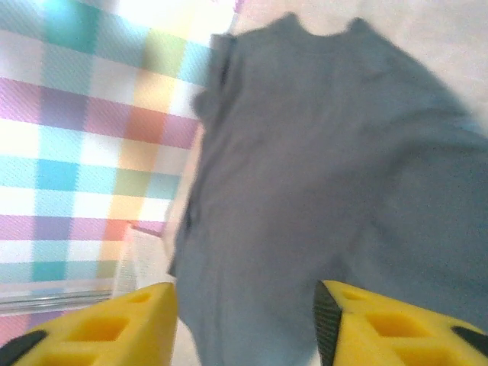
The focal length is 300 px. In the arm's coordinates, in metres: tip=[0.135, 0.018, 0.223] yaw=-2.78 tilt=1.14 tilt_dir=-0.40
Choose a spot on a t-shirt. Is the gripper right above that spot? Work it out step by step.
T-shirt: pixel (343, 169)
Spot straight below the gripper: right of the picture
Gap right in the picture ≈ -0.136 m
Gap up in the picture ≈ 0.105 m
Picture right, in the arm's axes = (cos(yaw), sin(yaw)) = (cos(-2.78), sin(-2.78)) = (-0.935, -0.354)
Picture up, in the arm's axes = (-sin(yaw), cos(yaw)) = (0.354, -0.935)
Move = gap right · picture right + gap up · picture up = -0.136 · (-0.935, -0.354) + 0.105 · (0.354, -0.935) = (0.164, -0.050) m
New position = tip + move = (0.135, 0.018) + (0.164, -0.050) = (0.299, -0.032) m
Distance to move = √(0.164² + (-0.050)²) = 0.171 m
Lined up (within 0.02 m)? 0.171 ≥ 0.02, so no
